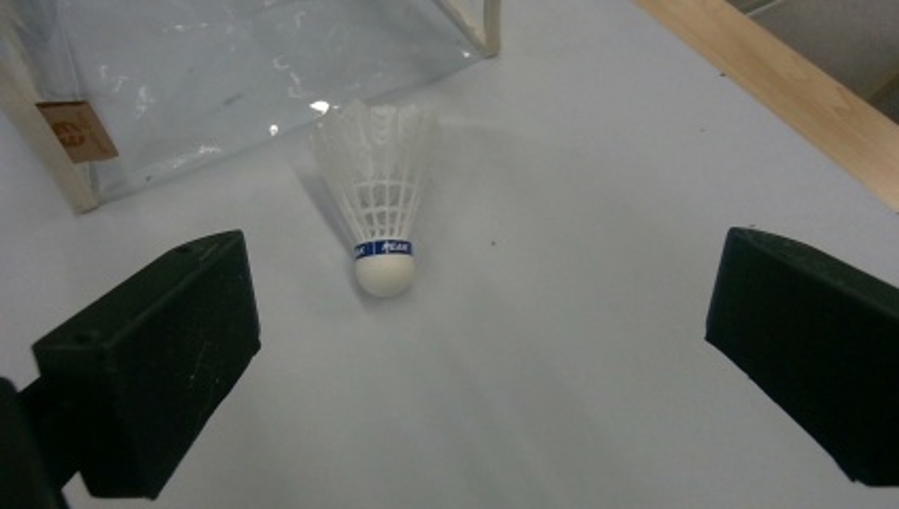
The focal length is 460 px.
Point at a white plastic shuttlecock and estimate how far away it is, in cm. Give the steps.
Location: (376, 143)
Edge pixels: (363, 286), (377, 106)
Size in pixels = sqrt((377 - 363)^2 + (286 - 106)^2) = 181 px
Actual size ≈ 7.7 cm
Distance = focal length * actual size / size in pixels = 460 * 7.7 / 181 = 19.6 cm
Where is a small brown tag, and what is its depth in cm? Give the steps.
Location: (73, 119)
Edge pixels: (61, 102), (99, 161)
Size in pixels = sqrt((99 - 61)^2 + (161 - 102)^2) = 70 px
Actual size ≈ 2.9 cm
Distance = focal length * actual size / size in pixels = 460 * 2.9 / 70 = 19.1 cm
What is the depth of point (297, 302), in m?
0.211
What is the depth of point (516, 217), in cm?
24.0
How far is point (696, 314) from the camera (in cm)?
22.2
